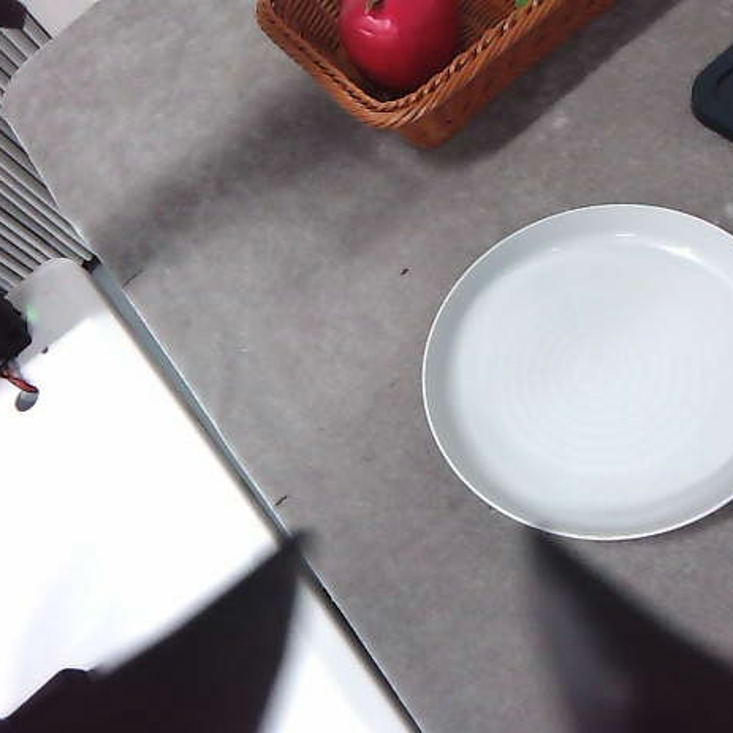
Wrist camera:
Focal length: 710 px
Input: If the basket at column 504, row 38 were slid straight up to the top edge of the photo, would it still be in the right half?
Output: yes
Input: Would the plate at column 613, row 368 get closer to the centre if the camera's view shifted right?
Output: yes
